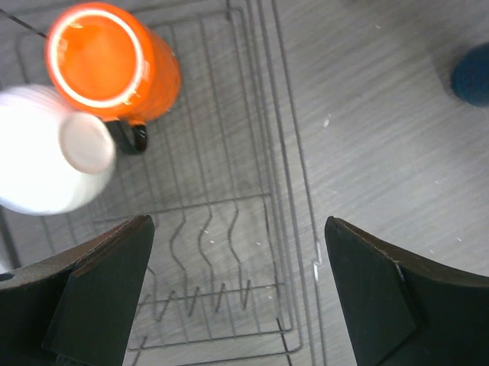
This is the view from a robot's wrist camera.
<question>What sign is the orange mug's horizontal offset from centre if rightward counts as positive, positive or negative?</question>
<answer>Negative</answer>
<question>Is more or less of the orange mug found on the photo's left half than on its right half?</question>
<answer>More</answer>
